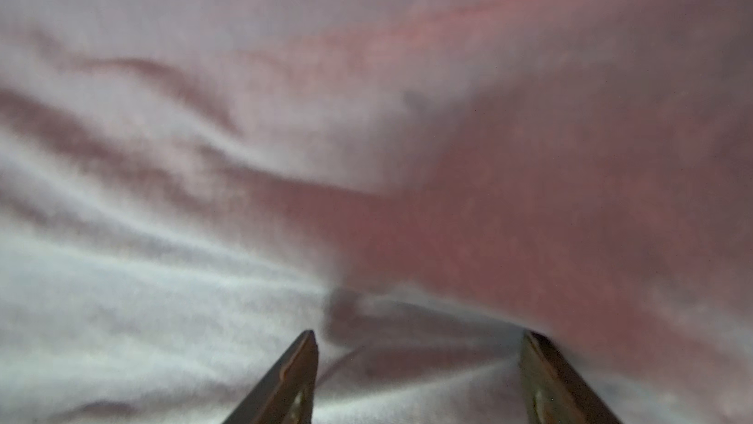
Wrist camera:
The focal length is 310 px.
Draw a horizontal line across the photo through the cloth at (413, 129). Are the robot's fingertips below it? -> Yes.
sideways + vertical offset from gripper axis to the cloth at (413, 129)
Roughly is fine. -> Right: 0 centimeters / up: 6 centimeters.
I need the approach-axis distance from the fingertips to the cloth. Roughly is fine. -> 2 centimeters.
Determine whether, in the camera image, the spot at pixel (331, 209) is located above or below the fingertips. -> Above.
